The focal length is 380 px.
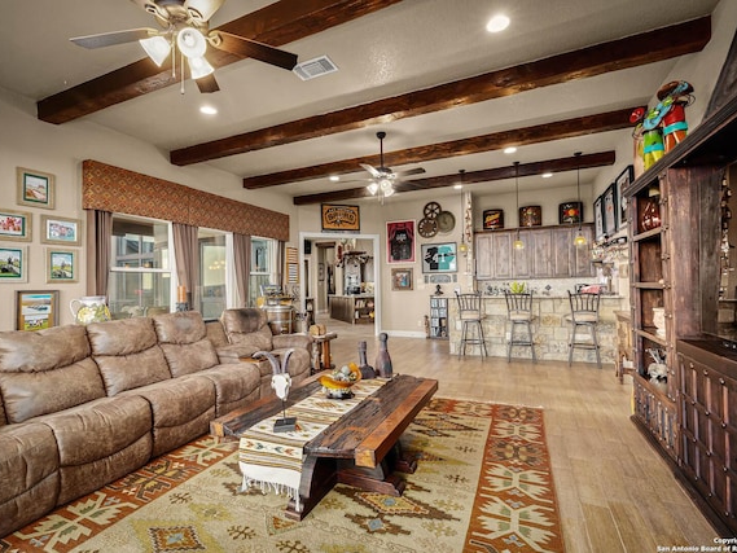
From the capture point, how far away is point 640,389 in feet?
9.90

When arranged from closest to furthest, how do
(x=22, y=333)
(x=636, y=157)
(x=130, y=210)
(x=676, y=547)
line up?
(x=676, y=547) < (x=22, y=333) < (x=636, y=157) < (x=130, y=210)

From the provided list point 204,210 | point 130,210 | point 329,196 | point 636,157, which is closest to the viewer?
point 636,157

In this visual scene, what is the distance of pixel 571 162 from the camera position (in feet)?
19.4

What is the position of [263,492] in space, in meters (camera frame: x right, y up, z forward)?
(-0.60, -1.23, 2.14)

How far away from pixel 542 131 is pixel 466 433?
11.7 feet

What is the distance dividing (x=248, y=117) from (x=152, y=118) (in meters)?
1.03

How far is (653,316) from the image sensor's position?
2922 mm

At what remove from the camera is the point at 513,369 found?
16.9 ft

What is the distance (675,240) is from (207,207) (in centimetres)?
528

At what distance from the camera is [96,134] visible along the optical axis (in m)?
4.08

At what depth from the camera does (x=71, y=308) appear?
381 cm

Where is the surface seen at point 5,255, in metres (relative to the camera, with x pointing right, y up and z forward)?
(-3.28, 0.19, 3.30)

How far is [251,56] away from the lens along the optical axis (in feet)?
7.21

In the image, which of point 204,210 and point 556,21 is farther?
point 204,210

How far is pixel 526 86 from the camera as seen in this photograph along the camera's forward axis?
10.6ft

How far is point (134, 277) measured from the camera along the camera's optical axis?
4.62 metres

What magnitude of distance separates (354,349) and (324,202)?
3.11 m

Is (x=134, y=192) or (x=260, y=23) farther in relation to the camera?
(x=134, y=192)

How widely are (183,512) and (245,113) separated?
11.8 ft

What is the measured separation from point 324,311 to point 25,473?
43.5 feet

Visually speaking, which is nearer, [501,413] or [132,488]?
[132,488]

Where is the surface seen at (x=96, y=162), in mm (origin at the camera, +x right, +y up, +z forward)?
(-2906, 1216, 3936)
